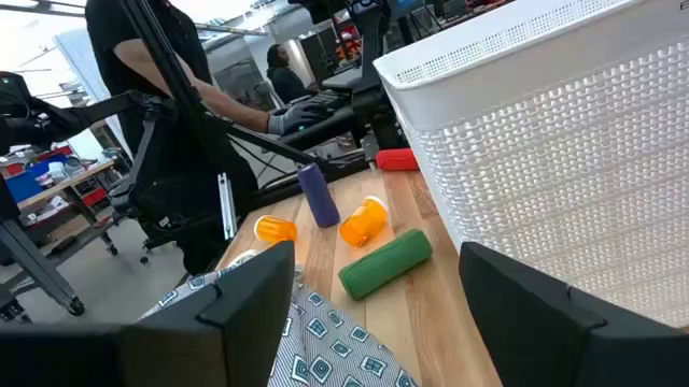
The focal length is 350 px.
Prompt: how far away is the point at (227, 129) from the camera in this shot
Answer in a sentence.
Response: Along the camera's viewing axis, the point at (227, 129) is 752 millimetres out.

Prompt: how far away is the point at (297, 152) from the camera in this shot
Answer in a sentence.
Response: Along the camera's viewing axis, the point at (297, 152) is 776 millimetres out.

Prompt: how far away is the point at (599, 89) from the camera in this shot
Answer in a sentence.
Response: Along the camera's viewing axis, the point at (599, 89) is 163 millimetres out.

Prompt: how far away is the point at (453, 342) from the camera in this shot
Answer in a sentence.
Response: Along the camera's viewing axis, the point at (453, 342) is 294 millimetres out.

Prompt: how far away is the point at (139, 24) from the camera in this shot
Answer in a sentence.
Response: Along the camera's viewing axis, the point at (139, 24) is 660 millimetres out.

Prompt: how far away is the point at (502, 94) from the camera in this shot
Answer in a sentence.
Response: Along the camera's viewing axis, the point at (502, 94) is 164 millimetres out.

